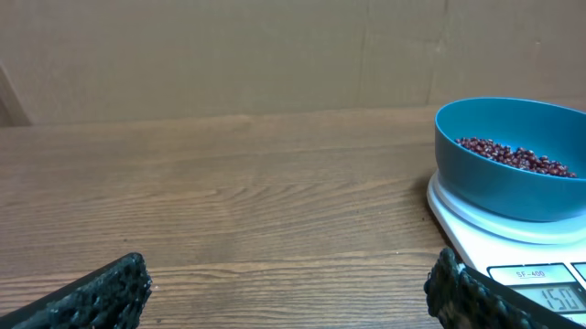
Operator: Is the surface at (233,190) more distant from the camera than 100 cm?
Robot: no
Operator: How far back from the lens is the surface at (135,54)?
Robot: It's about 53.4 cm away.
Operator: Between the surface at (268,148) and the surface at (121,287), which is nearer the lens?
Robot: That's the surface at (121,287).
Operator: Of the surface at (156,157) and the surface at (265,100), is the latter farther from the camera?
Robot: yes
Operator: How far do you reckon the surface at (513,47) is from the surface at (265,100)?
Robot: Just about 48.9 cm.
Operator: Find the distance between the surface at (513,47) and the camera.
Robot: About 56.7 cm from the camera.
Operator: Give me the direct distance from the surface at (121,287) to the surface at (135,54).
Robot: roughly 56.4 cm
